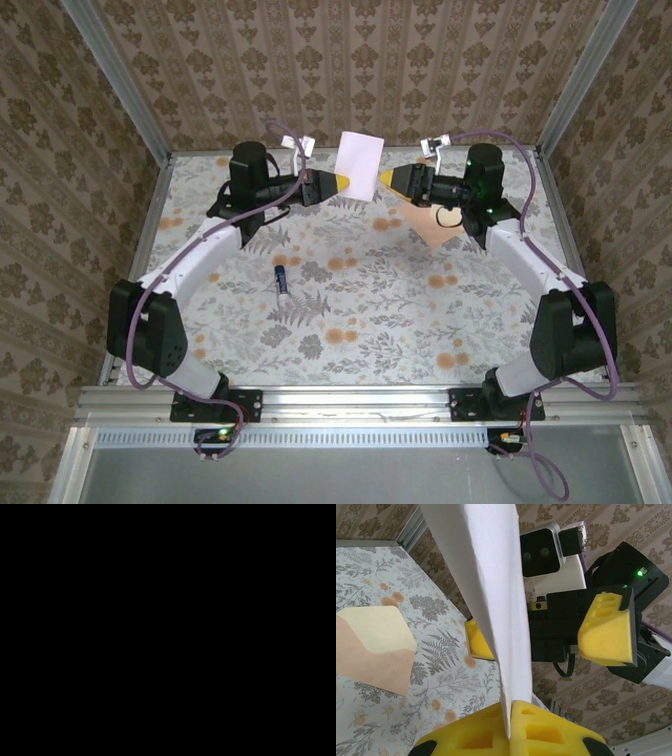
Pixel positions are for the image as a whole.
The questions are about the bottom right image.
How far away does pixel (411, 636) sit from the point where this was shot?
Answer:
I'd say 0.518 m.
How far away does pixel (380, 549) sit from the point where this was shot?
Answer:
I'd say 0.624 m.
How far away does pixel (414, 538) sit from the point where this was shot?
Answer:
I'd say 0.753 m.
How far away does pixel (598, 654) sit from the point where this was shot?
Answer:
I'd say 0.138 m.
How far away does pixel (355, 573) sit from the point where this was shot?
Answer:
I'd say 0.510 m.
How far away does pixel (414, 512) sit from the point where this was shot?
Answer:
I'd say 0.694 m.
